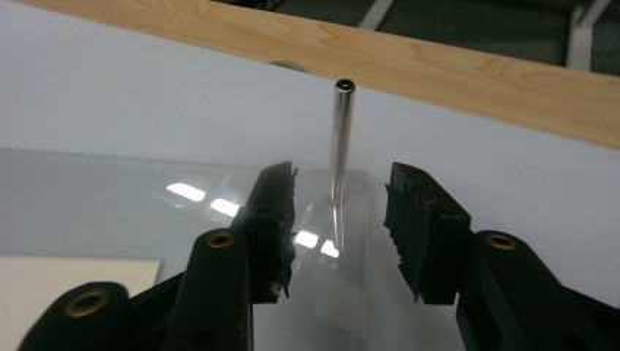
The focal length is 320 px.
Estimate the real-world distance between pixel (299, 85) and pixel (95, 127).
From pixel (299, 85) to pixel (95, 127) it is 12.4 centimetres.
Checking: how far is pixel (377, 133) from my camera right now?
In this image, the depth of pixel (377, 133) is roughly 17.5 centimetres.
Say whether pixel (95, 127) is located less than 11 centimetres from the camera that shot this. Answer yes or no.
no
